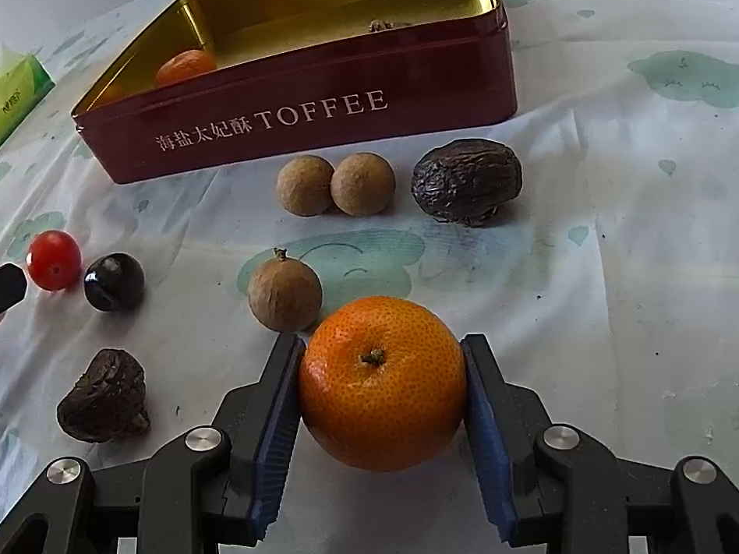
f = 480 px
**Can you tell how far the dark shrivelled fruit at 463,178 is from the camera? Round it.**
about 0.15m

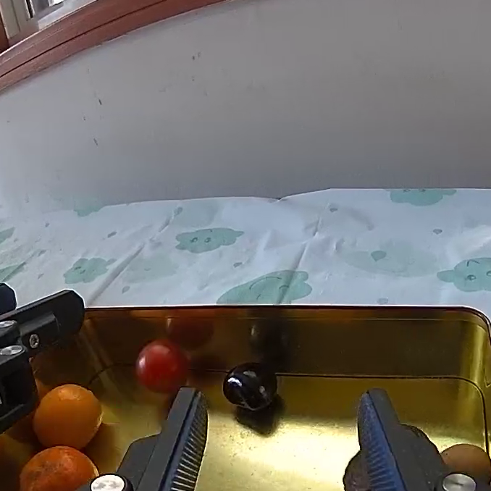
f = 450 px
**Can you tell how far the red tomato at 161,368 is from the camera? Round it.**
about 0.24m

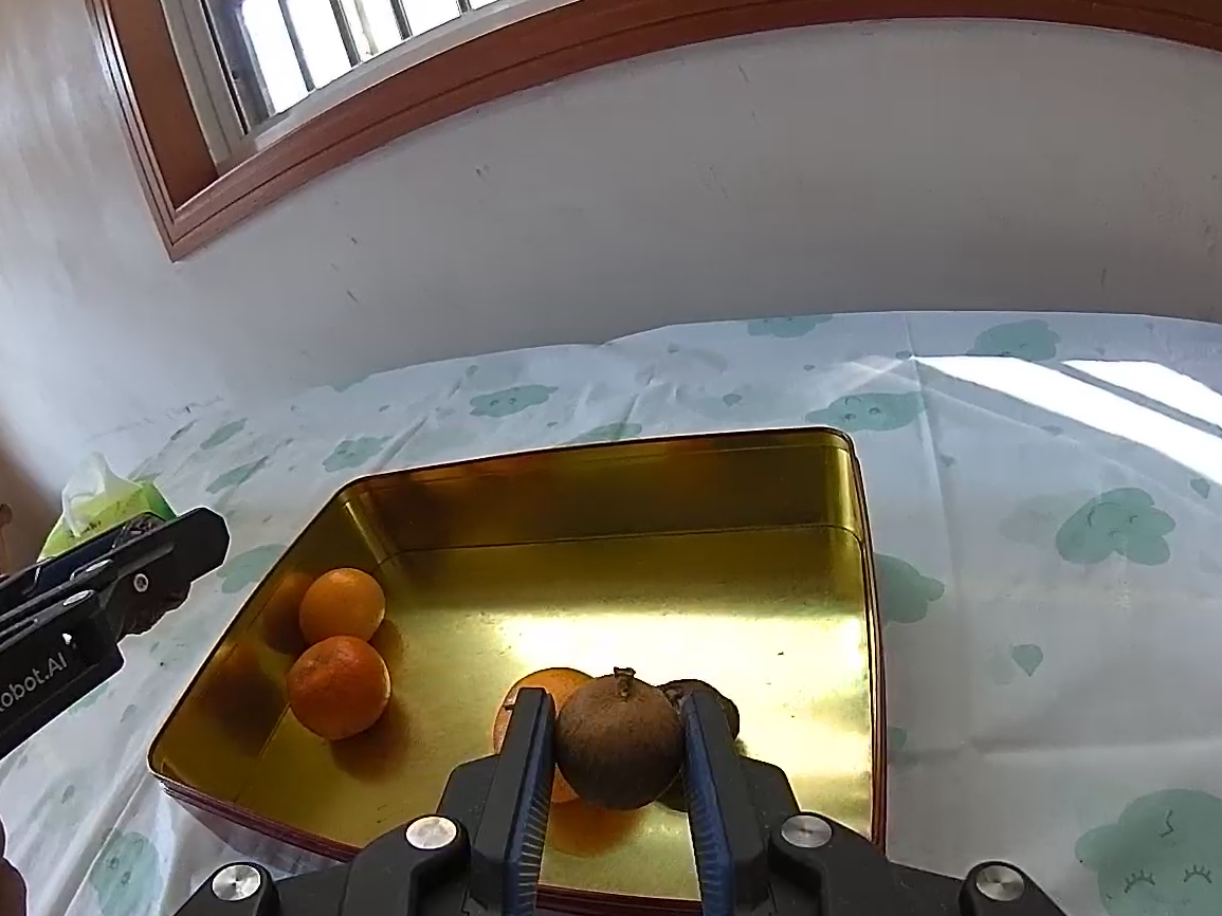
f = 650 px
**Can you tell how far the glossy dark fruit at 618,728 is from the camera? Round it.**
about 0.11m

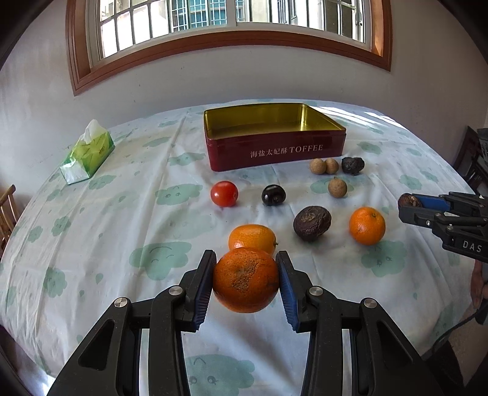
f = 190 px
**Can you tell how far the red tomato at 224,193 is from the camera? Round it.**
about 0.20m

